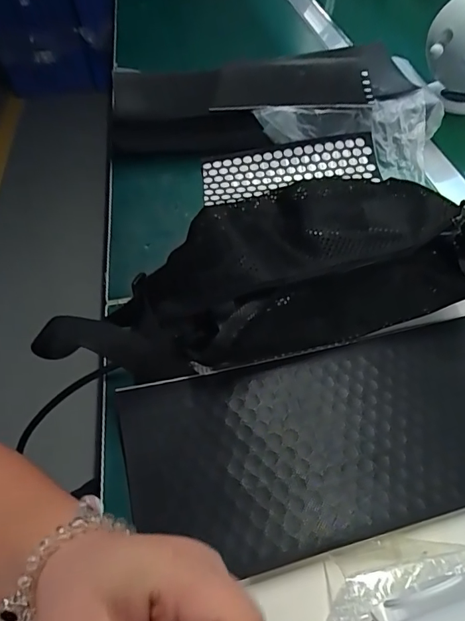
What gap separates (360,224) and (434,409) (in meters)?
0.153

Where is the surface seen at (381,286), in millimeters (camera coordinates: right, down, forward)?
(113, -18, 327)

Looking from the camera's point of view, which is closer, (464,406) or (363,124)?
(464,406)

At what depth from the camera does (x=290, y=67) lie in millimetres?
553

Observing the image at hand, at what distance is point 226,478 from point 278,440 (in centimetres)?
4.3

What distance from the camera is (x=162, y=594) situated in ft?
0.475

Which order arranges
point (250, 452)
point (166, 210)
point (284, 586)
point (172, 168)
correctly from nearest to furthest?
point (284, 586), point (250, 452), point (166, 210), point (172, 168)

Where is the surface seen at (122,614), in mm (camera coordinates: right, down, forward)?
(-37, 102, 146)

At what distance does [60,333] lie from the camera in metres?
0.308

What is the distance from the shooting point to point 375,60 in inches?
22.41

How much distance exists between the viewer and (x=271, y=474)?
0.891 ft

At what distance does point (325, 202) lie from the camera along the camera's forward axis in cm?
37.1

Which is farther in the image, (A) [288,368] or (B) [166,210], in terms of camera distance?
(B) [166,210]

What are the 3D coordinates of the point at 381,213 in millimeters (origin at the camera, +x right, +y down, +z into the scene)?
(121, -78, 351)

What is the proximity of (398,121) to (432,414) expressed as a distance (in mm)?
352

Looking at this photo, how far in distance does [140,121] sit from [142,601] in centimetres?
47.3

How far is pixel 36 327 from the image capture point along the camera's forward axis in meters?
2.103

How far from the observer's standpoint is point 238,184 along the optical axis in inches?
18.81

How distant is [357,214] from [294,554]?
0.254m

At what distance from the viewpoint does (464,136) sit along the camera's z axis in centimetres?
59.9

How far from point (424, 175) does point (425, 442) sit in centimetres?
31.5

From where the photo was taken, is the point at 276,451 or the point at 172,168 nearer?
the point at 276,451

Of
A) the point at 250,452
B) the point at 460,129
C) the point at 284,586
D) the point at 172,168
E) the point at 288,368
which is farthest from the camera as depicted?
the point at 460,129
